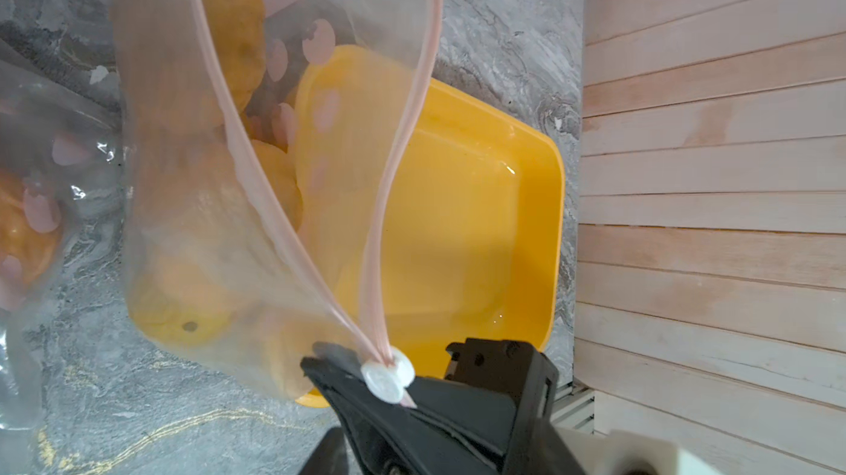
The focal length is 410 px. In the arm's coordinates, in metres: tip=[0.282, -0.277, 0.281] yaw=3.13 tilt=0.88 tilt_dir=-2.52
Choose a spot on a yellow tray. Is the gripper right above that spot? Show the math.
Yellow tray: pixel (471, 242)
Going straight down, the gripper lands at: (316, 369)
Gap right in the picture: about 0.297 m
Gap up in the picture: about 0.014 m
Picture right, in the arm's axes = (cos(yaw), sin(yaw)) = (cos(3.13), sin(3.13)) = (-1.000, 0.012)
Picture up, in the arm's axes = (-sin(yaw), cos(yaw)) = (-0.012, -1.000)
Move = gap right * picture right + gap up * picture up = 0.297 * (-1.000, 0.012) + 0.014 * (-0.012, -1.000) = (-0.297, -0.010) m
Goal = tip + move = (0.282, -0.277) + (-0.297, -0.010) = (-0.015, -0.287) m
Length of the move = sqrt((-0.297)^2 + (-0.010)^2) = 0.297 m
Lined up (within 0.02 m)? 0.297 >= 0.02, so no
